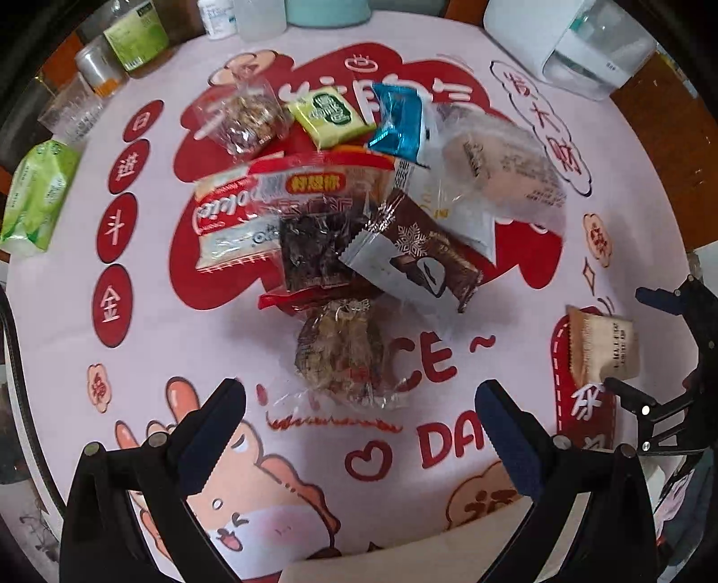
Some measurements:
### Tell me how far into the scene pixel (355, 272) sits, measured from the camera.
14.3 centimeters

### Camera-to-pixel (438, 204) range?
15.3 centimeters

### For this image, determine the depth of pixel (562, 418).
16.1 centimeters

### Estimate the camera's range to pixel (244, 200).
15.1 centimeters

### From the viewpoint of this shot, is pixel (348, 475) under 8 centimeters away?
No

